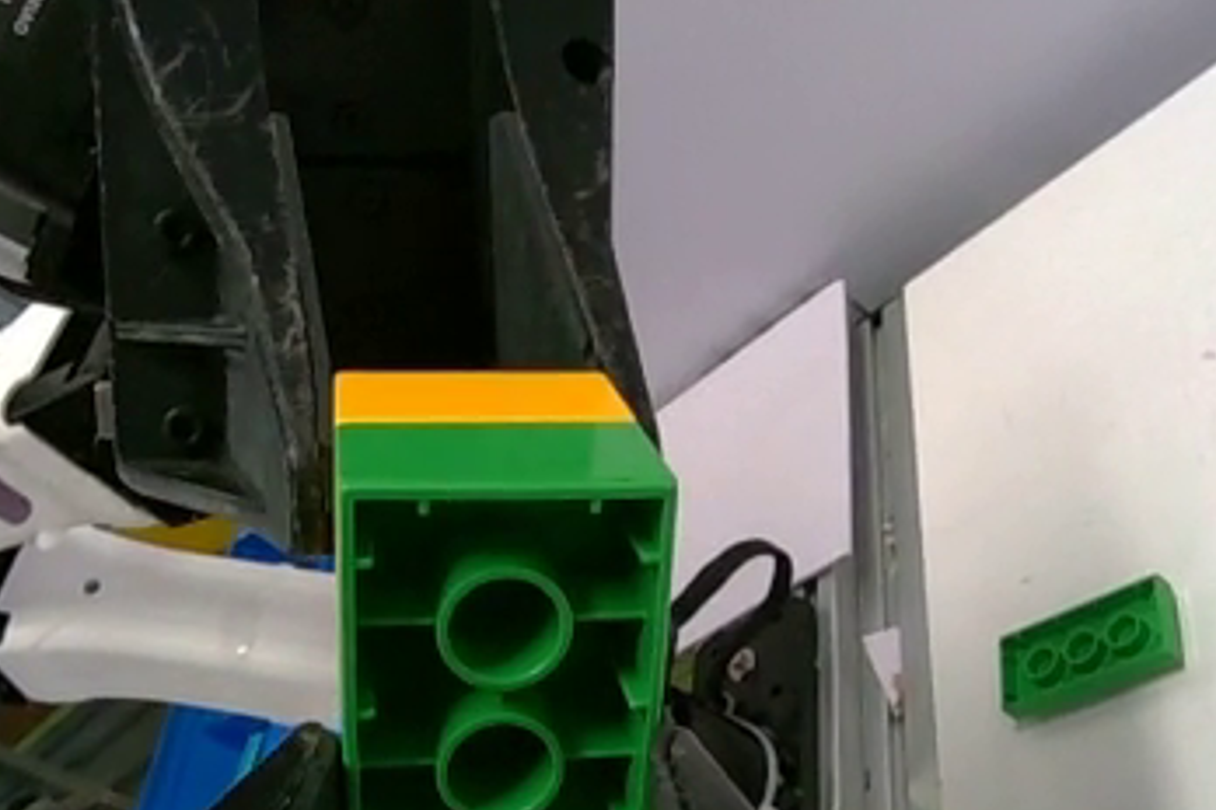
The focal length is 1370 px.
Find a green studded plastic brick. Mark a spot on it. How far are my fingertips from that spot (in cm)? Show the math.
Where the fingertips would meet: at (502, 756), depth ≈ 14.9 cm
Green studded plastic brick: at (1098, 651), depth ≈ 46.5 cm
Ahead = object depth - fingertip depth = 46.5 - 14.9 = 31.6 cm
Right of the fingertips ≈ 19.0 cm
Down from the fingertips ≈ 0.0 cm
Distance = √(ahead² + right² + down²) = √(31.6² + 19.0² + 0.0²) = 36.9 cm
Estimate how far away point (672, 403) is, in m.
0.812
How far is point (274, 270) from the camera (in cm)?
17.5
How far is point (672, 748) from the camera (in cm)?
13.5
